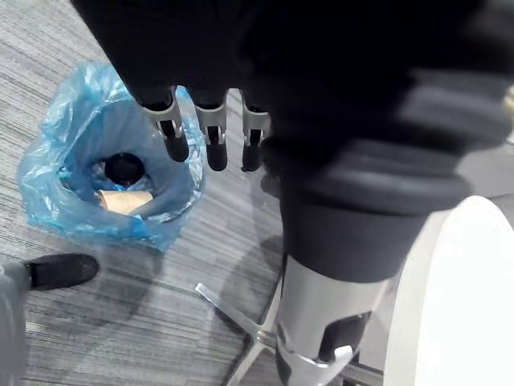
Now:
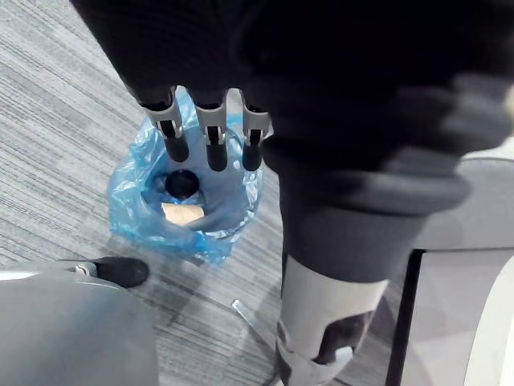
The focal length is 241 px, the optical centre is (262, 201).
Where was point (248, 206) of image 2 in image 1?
[193, 185]
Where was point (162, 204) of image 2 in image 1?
[101, 192]
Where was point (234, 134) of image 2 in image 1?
hidden
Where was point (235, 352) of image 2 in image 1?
[203, 334]
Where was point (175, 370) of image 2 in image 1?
[140, 361]
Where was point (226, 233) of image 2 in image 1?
[170, 216]
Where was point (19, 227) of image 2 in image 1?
out of view
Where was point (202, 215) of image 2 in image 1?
[150, 200]
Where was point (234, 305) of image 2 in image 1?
[198, 289]
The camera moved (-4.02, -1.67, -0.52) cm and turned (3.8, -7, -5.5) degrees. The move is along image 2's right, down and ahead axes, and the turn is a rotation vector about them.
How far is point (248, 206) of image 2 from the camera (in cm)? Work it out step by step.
In image 1: (193, 185)
Lens distortion: small
Without the rotation = (193, 185) rotated by (-3.8, 7, 5.5) degrees = (225, 196)
Parallax in x = 225 − 248 = -23 px
Pixels from centre = 225 − 262 = -37 px
Depth = (focal length × move right − pixels from centre × move ahead) / parallax = (241 × (-4.02) − (-37) × (-0.52)) / (-23) = (-968.82 − 19.24) / (-23) = -988.06 / (-23) = 43.0 cm
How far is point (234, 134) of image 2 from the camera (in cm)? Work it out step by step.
In image 1: hidden, so can't triangulate
Depth ≈ 41.1 cm
